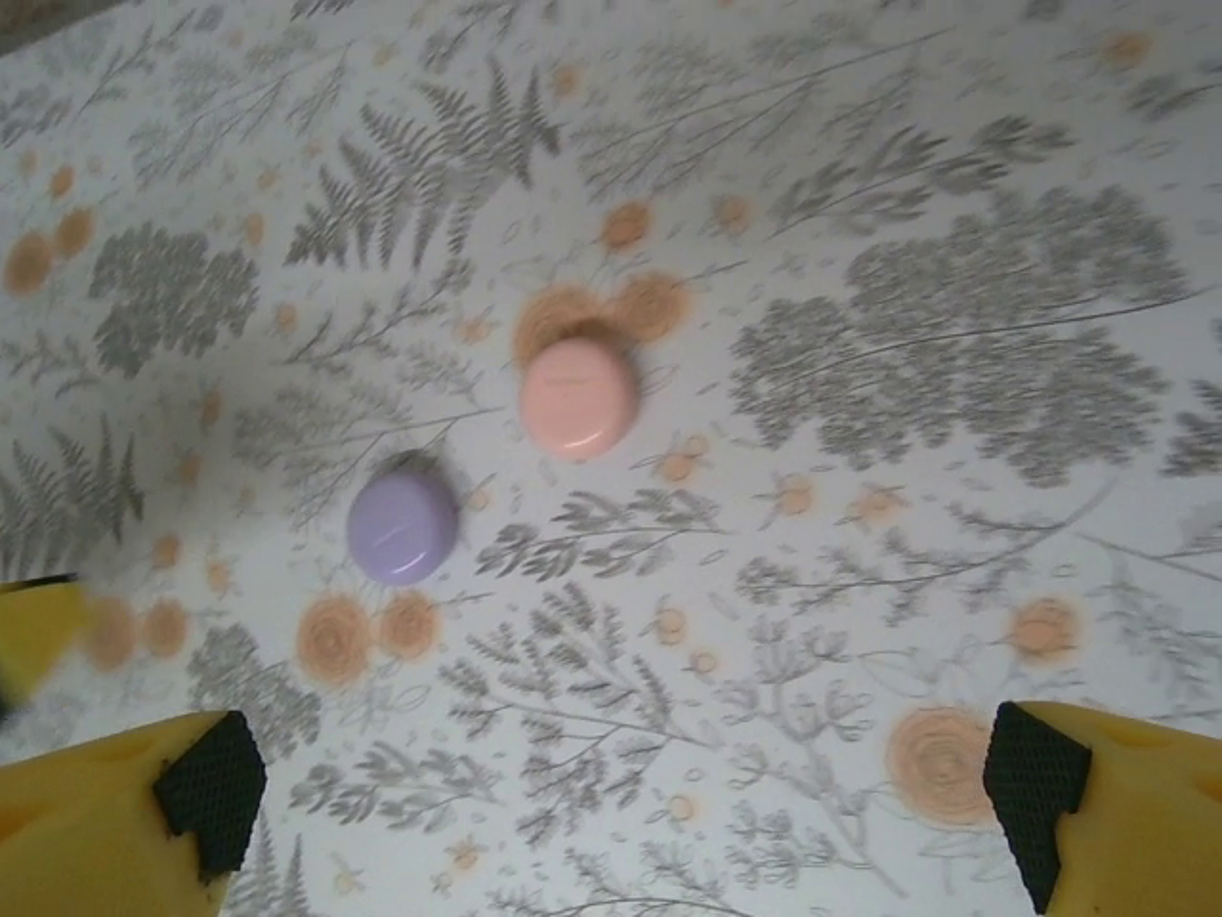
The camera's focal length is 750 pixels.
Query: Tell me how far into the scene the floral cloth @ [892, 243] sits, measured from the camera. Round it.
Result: Roughly 28 cm.
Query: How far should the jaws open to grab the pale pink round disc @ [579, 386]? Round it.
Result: Roughly 5 cm.
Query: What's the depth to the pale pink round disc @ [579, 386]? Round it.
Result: Roughly 29 cm.
